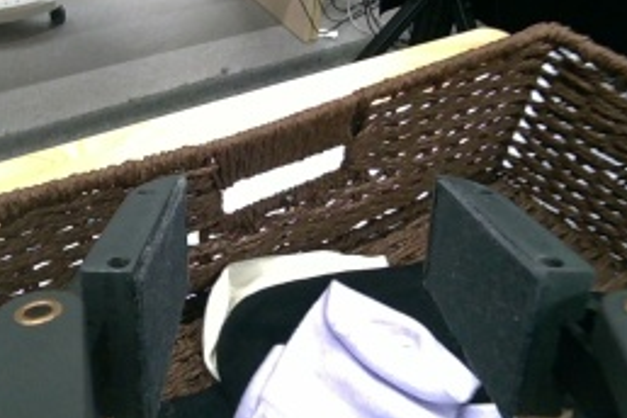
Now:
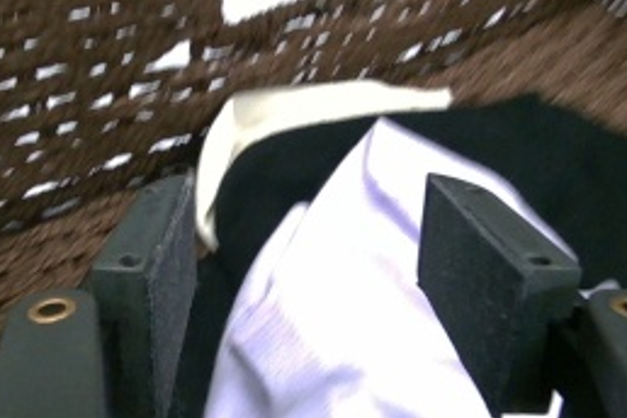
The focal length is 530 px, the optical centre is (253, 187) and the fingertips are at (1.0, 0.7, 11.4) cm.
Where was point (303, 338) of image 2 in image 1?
out of view
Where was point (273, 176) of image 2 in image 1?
[259, 321]
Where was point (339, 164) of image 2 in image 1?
[308, 309]
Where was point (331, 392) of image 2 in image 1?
out of view
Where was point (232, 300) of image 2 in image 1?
[231, 417]
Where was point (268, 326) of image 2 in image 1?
out of view
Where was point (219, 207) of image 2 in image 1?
[220, 348]
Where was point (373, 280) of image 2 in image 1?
[335, 398]
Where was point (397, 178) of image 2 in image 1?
[349, 319]
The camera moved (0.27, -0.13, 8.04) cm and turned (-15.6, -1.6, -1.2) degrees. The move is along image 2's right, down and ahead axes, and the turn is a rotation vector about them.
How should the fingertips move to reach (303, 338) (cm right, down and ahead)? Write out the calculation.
Match in image 1: out of view, so can't triangulate
Estimated depth: about 14.9 cm
Right of the camera = (x - centre x) * depth / focal length = (303 - 253) * 14.9 / 530 = 1.4 cm
Down from the camera = (y - centre y) * depth / focal length = (338 - 187) * 14.9 / 530 = 4.2 cm
From the fingertips = (right, down, depth) - fingertips = (1.4, 4.2, 14.9) - (1.0, 0.7, 11.4) = (0.4, 3.5, 3.5) cm
Between the fingers? no
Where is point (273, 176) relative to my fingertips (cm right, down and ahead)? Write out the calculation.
Match in image 1: (259, 321)
Lens distortion: small
Corrected for the turn = (259, 321) rotated by (15.6, 1.6, 1.2) degrees = (272, 174)
Disparity in y = 174 - 176 = -2 px, too small to triangulate
Estimated depth: about 19.9 cm
Right of the camera = (x - centre x) * depth / focal length = (273 - 253) * 19.9 / 530 = 0.8 cm
Down from the camera = (y - centre y) * depth / focal length = (176 - 187) * 19.9 / 530 = -0.4 cm
From the fingertips = (right, down, depth) - fingertips = (0.8, -0.4, 19.9) - (1.0, 0.7, 11.4) = (-0.2, -1.1, 8.5) cm
Between the fingers? no
